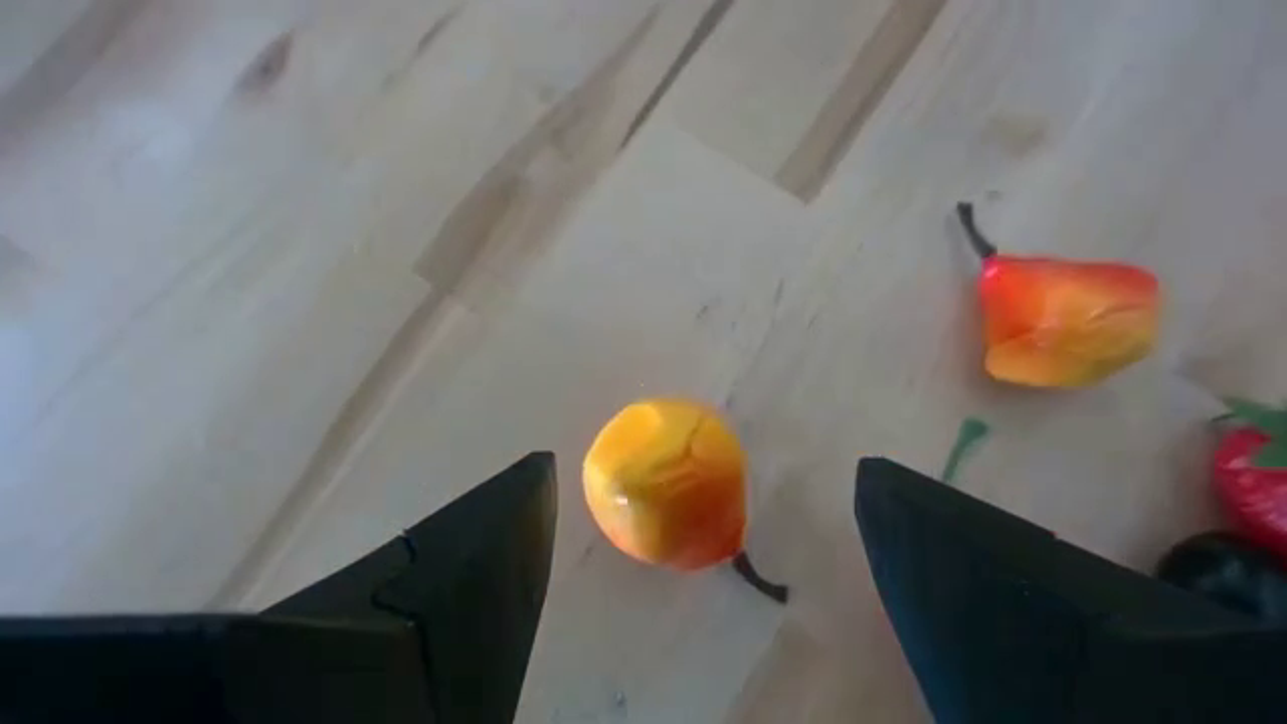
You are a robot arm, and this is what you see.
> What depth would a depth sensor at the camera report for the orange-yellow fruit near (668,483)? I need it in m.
That's 0.115 m.
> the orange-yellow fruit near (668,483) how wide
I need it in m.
roughly 0.031 m
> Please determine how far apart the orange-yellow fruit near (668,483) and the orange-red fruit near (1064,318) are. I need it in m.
It comes to 0.079 m.
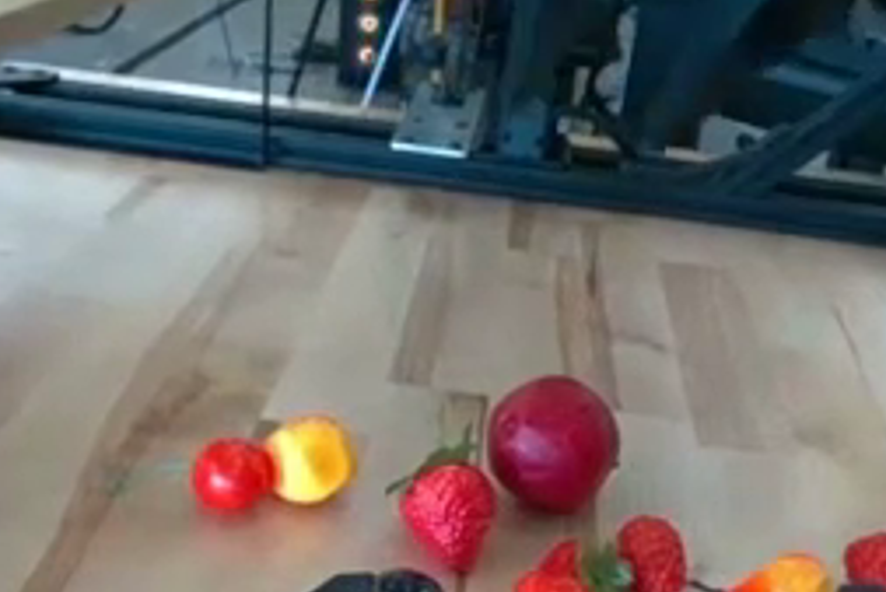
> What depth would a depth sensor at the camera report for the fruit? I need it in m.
That's 0.401 m.
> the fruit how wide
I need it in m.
roughly 0.047 m
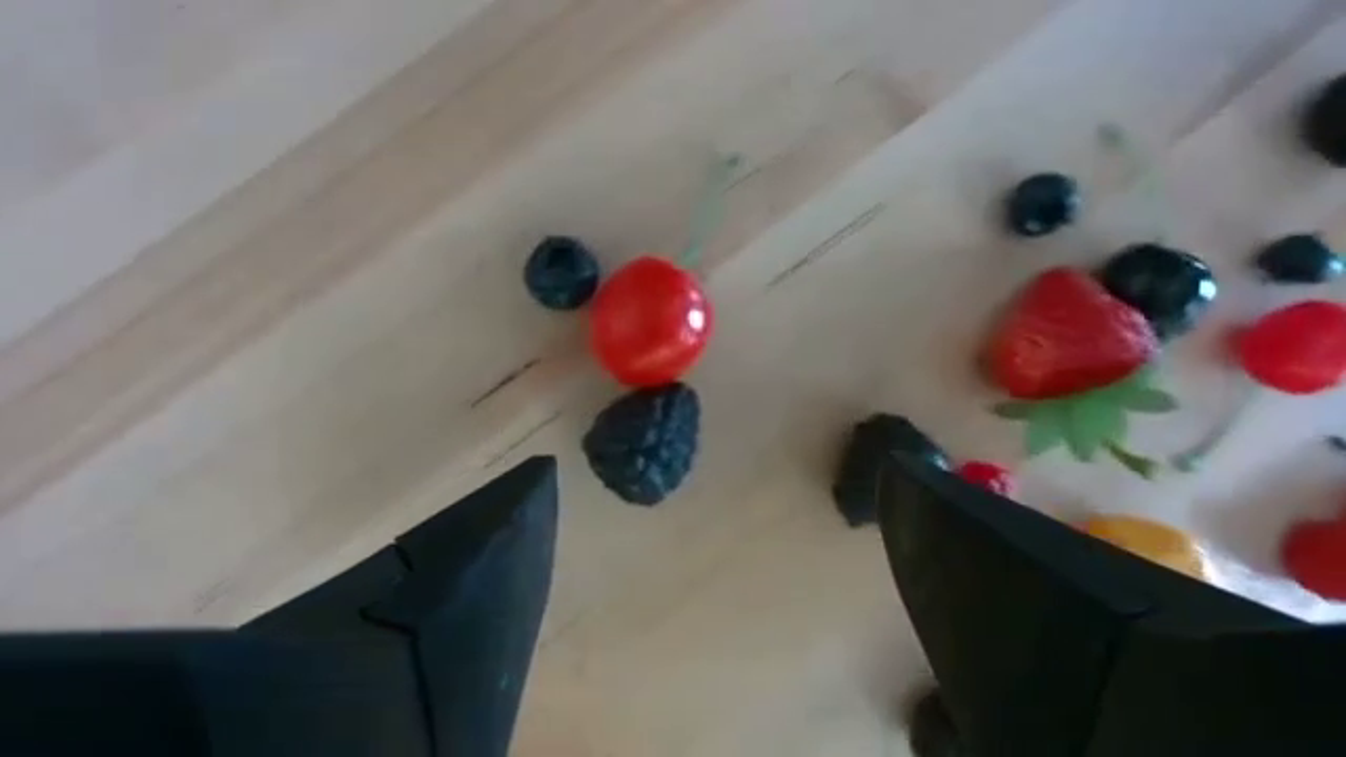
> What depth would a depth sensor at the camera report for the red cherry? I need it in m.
That's 0.136 m.
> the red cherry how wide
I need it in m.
roughly 0.026 m
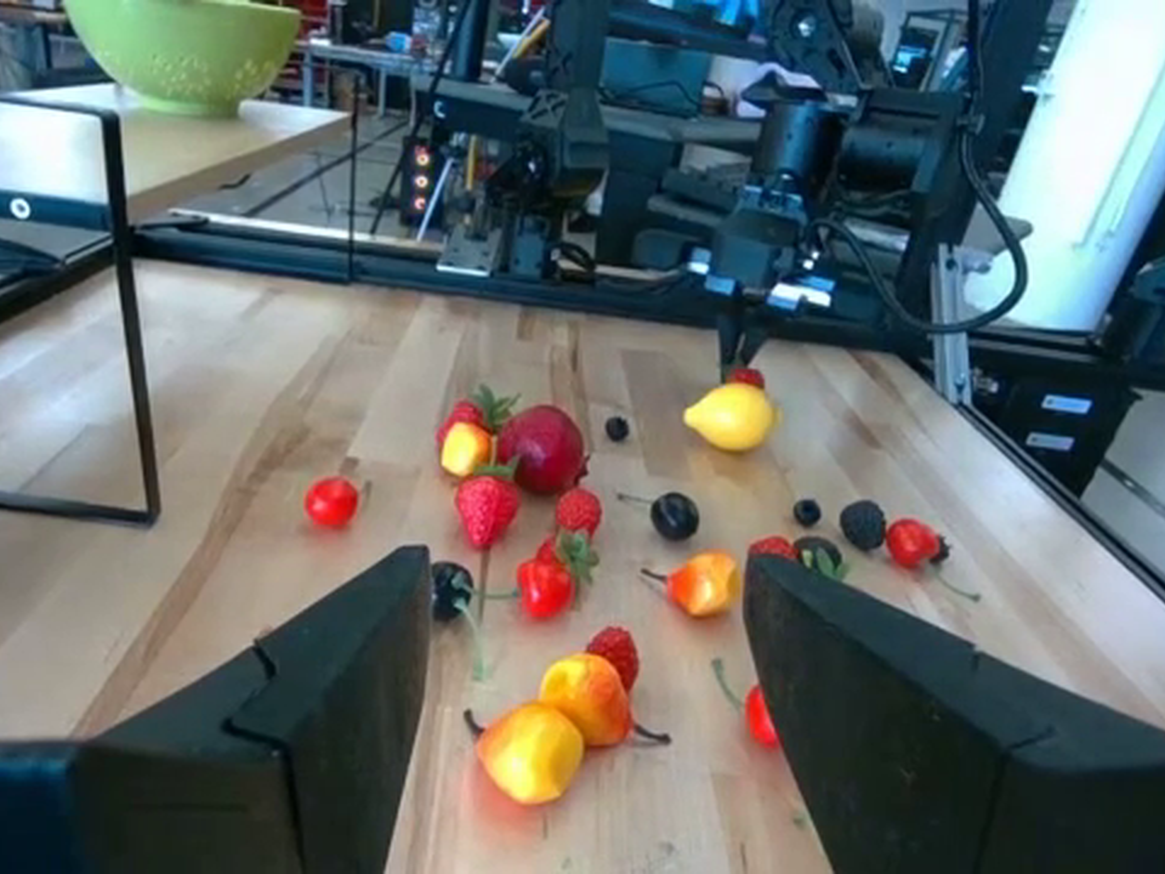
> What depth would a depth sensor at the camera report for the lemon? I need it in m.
That's 0.518 m.
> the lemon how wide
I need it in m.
roughly 0.049 m
